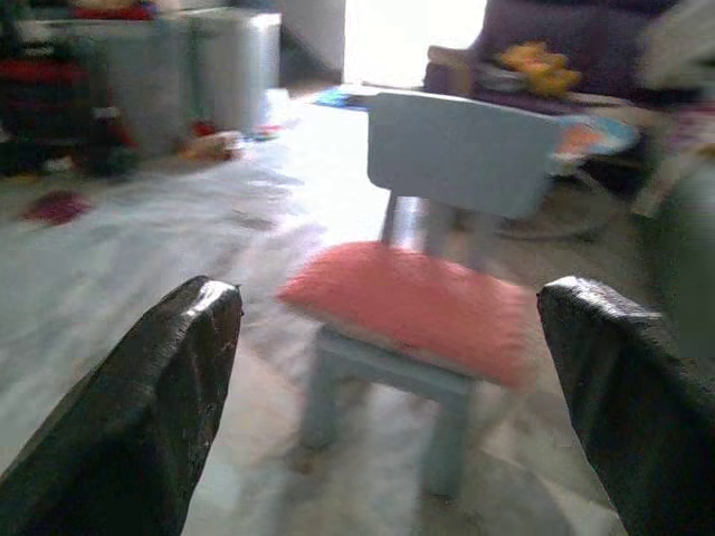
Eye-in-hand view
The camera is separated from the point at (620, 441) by 7.5 cm.
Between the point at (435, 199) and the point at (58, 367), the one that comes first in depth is the point at (435, 199).
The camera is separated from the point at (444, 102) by 80.7 cm.
